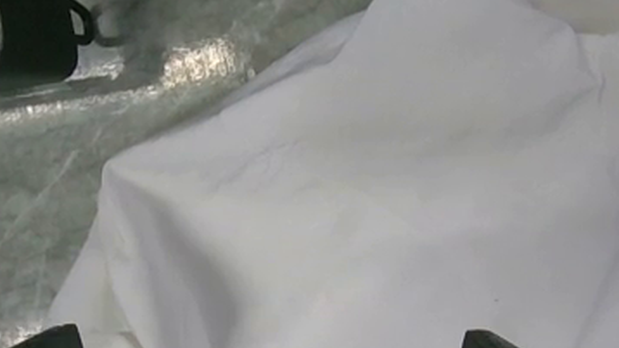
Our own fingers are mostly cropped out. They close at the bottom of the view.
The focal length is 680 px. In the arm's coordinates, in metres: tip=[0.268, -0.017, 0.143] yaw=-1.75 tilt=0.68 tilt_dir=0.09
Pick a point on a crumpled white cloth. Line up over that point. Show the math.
Crumpled white cloth: pixel (417, 246)
Going straight down, the gripper lands at: (345, 240)
Error right in the picture ≈ 0.027 m
Error up in the picture ≈ -0.001 m
Picture right, in the arm's axes = (cos(yaw), sin(yaw)) = (cos(-1.75), sin(-1.75)) = (-0.178, -0.984)
Picture up, in the arm's axes = (-sin(yaw), cos(yaw)) = (0.984, -0.178)
Move = error right · picture right + error up · picture up = 0.027 · (-0.178, -0.984) + (-0.001) · (0.984, -0.178) = (-0.006, -0.026) m
Target = tip + move = (0.268, -0.017) + (-0.006, -0.026) = (0.262, -0.043) m
Length of the move = √((-0.006)² + (-0.026)²) = 0.027 m
Lined up to begin with (within 0.02 m)? 0.027 ≥ 0.02, so no
